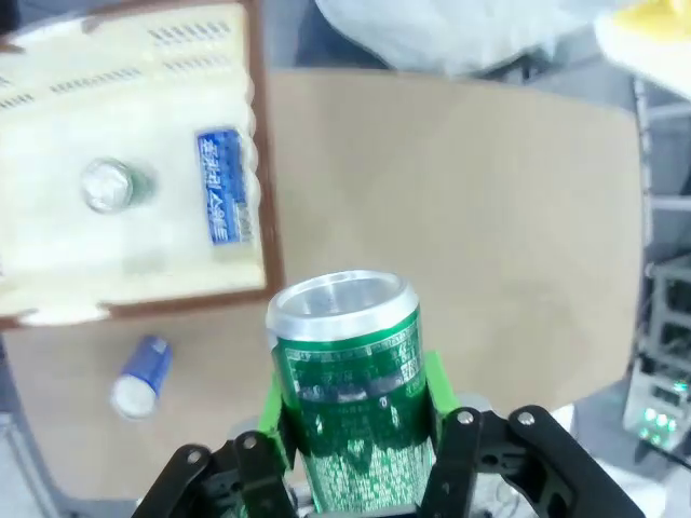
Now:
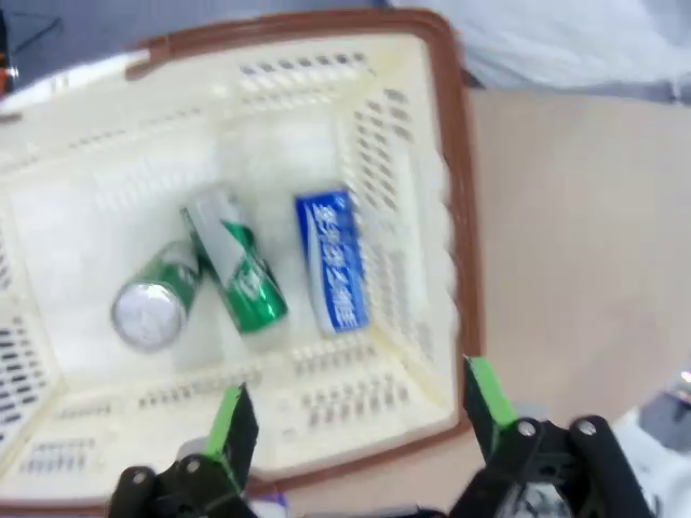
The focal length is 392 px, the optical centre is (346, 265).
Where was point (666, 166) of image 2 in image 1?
[576, 160]
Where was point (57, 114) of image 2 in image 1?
[43, 53]
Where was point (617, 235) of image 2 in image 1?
[510, 215]
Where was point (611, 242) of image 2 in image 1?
[504, 220]
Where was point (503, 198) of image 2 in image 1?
[382, 163]
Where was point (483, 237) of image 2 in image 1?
[359, 194]
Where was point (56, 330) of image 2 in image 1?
[14, 231]
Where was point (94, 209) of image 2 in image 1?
[59, 140]
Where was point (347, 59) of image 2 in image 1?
[214, 28]
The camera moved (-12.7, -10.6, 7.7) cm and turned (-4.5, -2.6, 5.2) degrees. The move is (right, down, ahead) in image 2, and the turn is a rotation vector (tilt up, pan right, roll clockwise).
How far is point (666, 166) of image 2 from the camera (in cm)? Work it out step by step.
In image 1: (576, 160)
Lens distortion: too large to triangulate
Estimated depth ≈ 49.7 cm
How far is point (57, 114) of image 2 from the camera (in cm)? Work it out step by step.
In image 1: (43, 53)
Lens distortion: too large to triangulate
Estimated depth ≈ 16.7 cm
